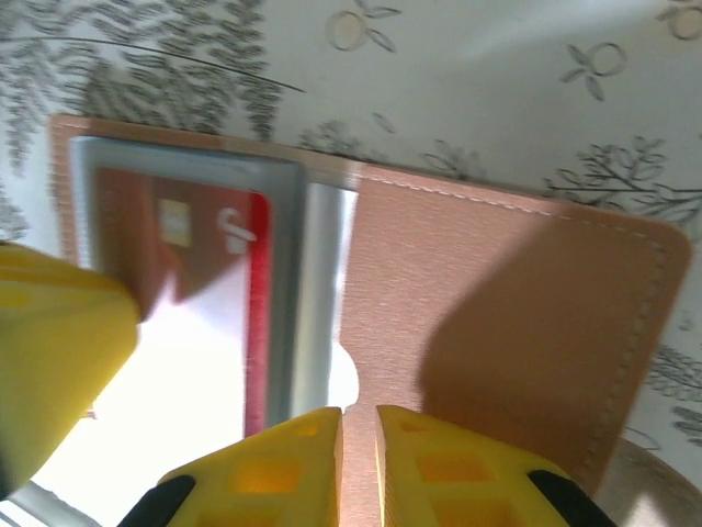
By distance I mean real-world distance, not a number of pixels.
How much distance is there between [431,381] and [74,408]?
77 millimetres

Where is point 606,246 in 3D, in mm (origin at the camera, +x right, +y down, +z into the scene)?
(49, -3, 83)

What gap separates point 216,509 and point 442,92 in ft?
0.278

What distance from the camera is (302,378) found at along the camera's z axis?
110 mm

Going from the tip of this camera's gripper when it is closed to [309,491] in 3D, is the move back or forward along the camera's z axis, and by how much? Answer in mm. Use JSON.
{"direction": "back", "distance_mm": 34}

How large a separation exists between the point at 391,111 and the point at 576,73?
1.45 inches

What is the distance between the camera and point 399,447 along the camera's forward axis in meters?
0.071

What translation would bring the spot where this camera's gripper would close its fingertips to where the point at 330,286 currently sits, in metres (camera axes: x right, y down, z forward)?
(-0.007, -0.030, 0.008)

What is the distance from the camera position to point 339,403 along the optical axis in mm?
108

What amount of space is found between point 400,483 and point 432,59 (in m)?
0.080

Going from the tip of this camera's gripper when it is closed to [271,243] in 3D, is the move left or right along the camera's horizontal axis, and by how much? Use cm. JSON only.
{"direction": "left", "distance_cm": 2.0}

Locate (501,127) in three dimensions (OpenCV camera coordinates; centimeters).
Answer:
(3.0, -2.8, 8.7)

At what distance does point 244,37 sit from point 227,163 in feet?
0.105

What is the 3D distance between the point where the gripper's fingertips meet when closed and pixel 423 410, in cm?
1.6

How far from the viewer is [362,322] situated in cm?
10.1

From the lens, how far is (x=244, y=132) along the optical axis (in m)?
0.109

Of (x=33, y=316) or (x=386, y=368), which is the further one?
(x=386, y=368)

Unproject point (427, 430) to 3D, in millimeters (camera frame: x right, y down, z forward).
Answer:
(13, 30, 77)

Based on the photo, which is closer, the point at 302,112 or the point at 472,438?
the point at 472,438

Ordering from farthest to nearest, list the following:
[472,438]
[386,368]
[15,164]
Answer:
[15,164], [386,368], [472,438]

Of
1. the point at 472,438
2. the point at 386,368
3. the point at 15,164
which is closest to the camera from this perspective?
the point at 472,438

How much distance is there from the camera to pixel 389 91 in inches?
3.69

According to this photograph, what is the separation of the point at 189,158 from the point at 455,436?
0.271 feet

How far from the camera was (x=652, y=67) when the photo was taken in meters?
0.076

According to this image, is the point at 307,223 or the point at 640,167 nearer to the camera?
the point at 640,167

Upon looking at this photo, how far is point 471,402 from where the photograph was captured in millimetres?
95

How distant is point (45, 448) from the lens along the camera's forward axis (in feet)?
0.275
